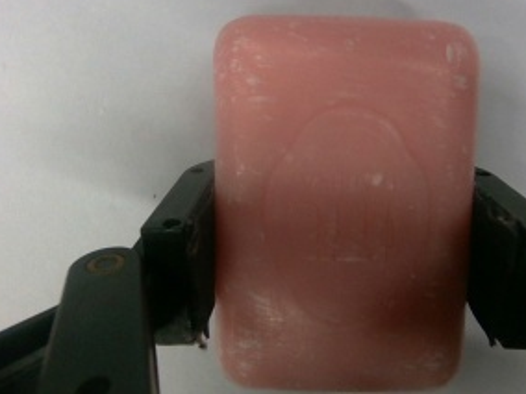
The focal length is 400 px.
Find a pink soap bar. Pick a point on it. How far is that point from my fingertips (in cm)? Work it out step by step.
Where the fingertips would meet: at (325, 195), depth ≈ 11.2 cm
Pink soap bar: at (345, 200), depth ≈ 6.7 cm
Forward = object depth − fingertip depth = 6.7 − 11.2 = -4.5 cm
Right of the fingertips ≈ 0.0 cm
Down from the fingertips ≈ -0.2 cm
Distance = √(forward² + right² + down²) = √((-4.5)² + 0.0² + (-0.2)²) = 4.5 cm
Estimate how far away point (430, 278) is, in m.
0.070
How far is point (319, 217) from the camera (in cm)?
6.8
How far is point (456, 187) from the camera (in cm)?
6.9
